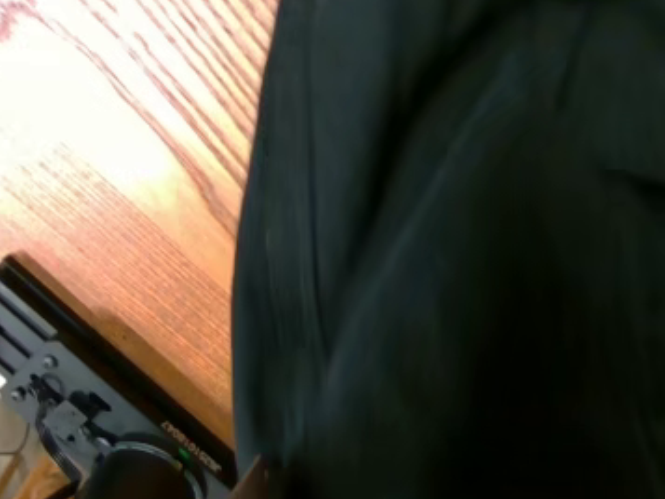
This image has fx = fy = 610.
For this image, determine the depth of the surface at (647, 457).
(A) 12 cm (B) 6 cm (C) 23 cm
C
What's the z-distance of the surface at (518, 174) from the camera?
(A) 47 cm (B) 23 cm
B
Compute the norm of the vector from the surface at (518, 174) to the surface at (153, 121).
(A) 17 cm (B) 29 cm
A
